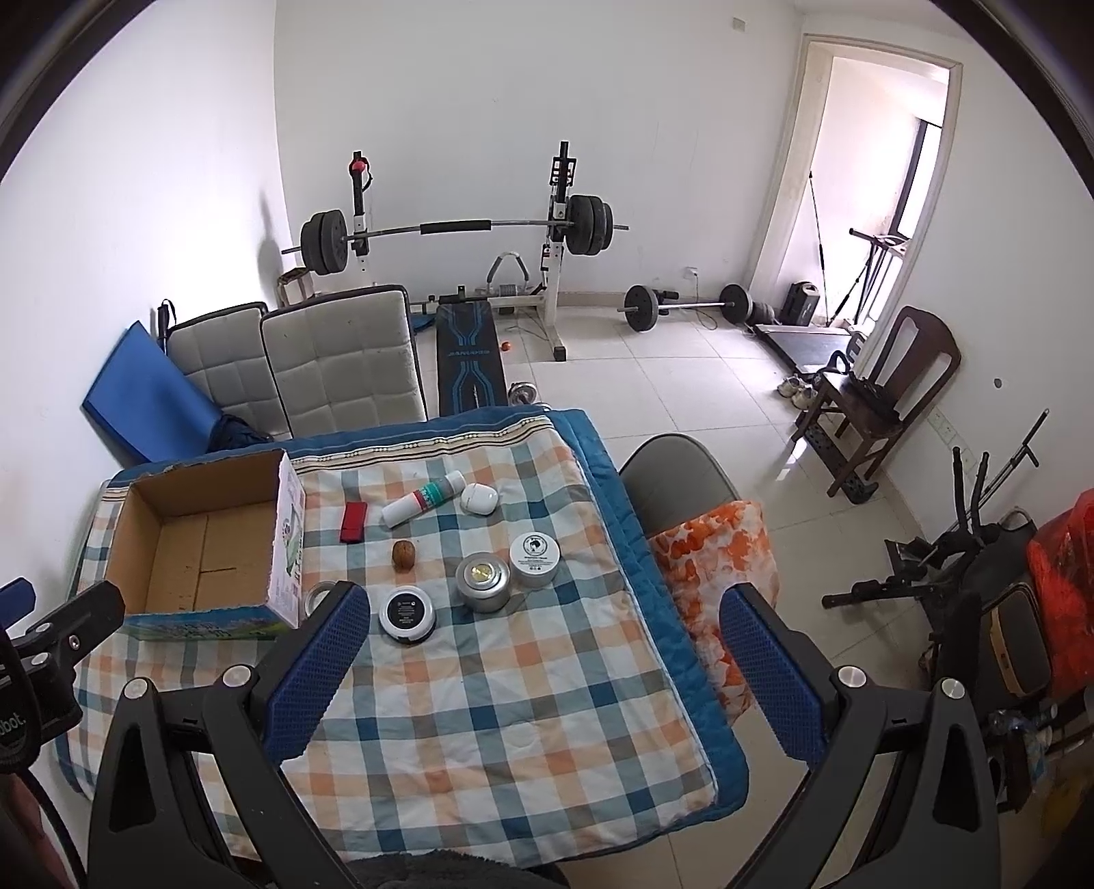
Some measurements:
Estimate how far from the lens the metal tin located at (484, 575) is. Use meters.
0.528 m

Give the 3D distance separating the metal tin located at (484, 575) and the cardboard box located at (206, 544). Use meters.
0.493 m

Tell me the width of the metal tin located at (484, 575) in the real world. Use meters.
0.070 m

